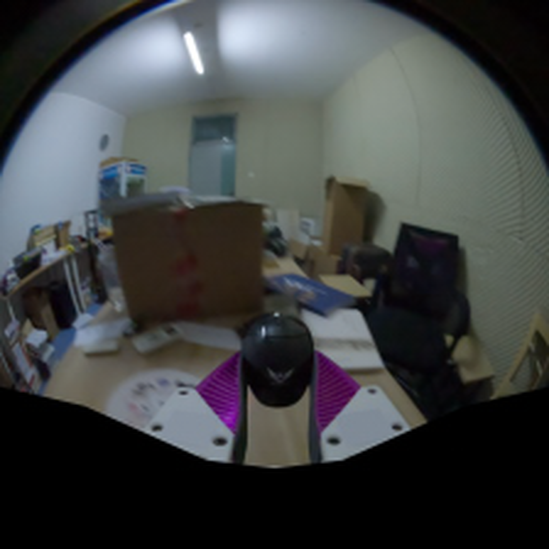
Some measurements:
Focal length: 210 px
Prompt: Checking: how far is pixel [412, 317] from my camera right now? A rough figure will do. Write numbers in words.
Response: one hundred four centimetres

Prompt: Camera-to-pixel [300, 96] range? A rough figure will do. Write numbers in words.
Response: two hundred eighty-nine centimetres

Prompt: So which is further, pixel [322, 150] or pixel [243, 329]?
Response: pixel [322, 150]

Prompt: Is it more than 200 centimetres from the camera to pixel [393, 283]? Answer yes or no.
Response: no

